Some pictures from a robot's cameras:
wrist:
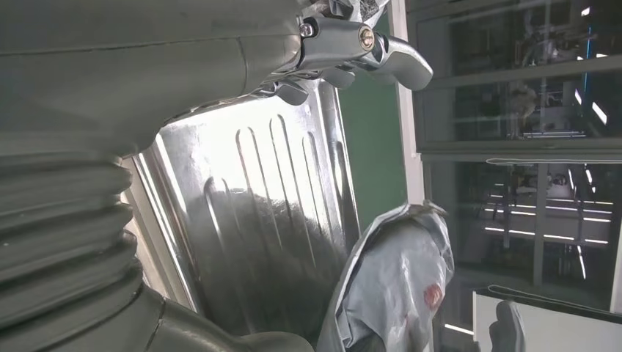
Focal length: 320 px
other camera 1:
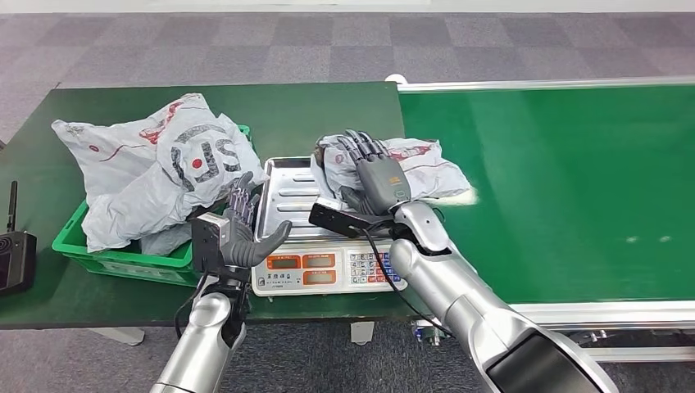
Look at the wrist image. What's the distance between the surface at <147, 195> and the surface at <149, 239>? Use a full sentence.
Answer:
Measured in 3D, the distance from the surface at <147, 195> to the surface at <149, 239> is 0.027 meters.
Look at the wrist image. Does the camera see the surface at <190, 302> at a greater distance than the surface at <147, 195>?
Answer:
Yes.
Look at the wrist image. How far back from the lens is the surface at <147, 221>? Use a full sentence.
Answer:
In camera coordinates, the surface at <147, 221> has a depth of 0.184 meters.
